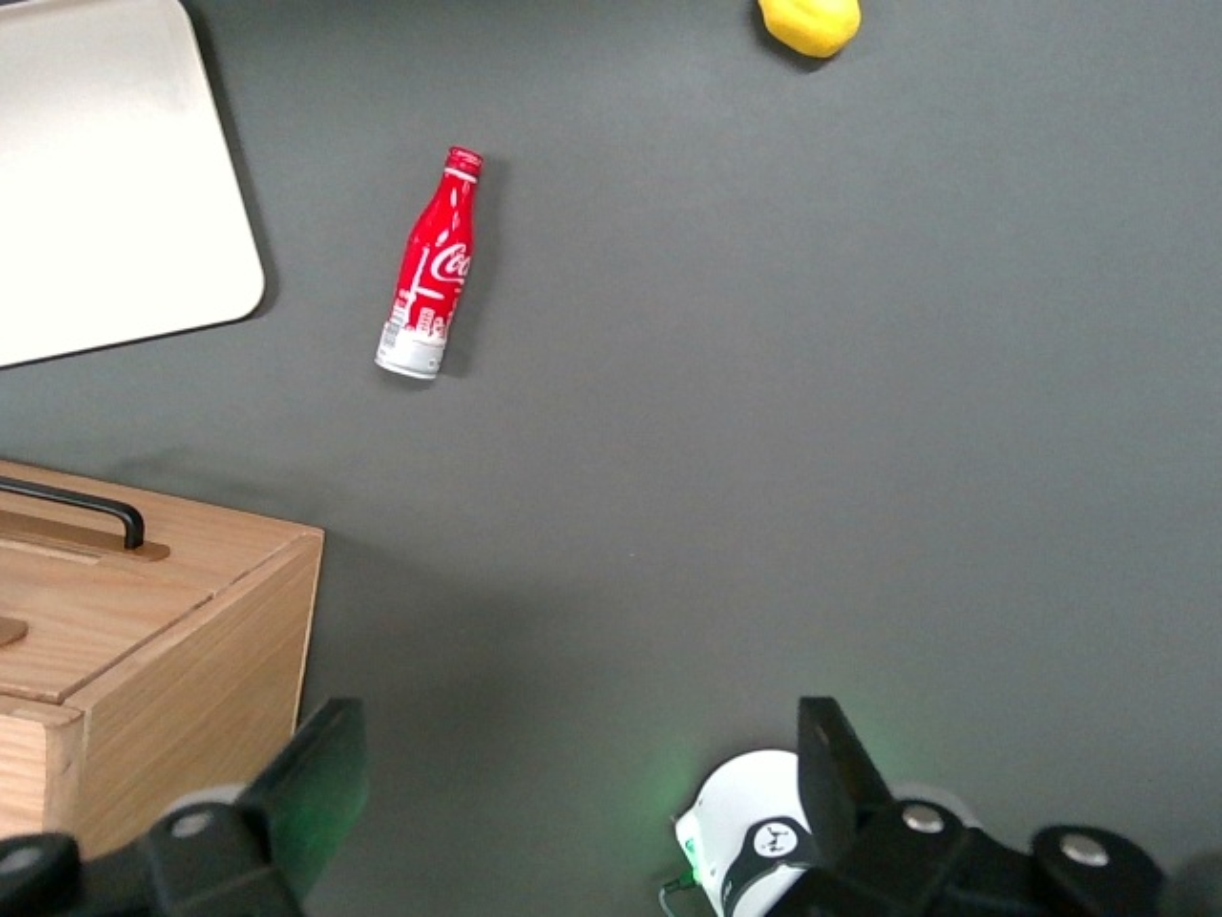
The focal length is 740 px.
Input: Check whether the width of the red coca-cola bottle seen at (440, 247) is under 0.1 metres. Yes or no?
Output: yes
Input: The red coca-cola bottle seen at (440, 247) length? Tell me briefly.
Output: Estimated 0.186 metres.
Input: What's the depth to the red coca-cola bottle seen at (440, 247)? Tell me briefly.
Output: 0.591 metres.
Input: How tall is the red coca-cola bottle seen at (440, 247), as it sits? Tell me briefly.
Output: Its top is 0.049 metres up.
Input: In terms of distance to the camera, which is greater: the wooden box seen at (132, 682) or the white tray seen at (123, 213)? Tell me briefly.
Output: The white tray, by depth.
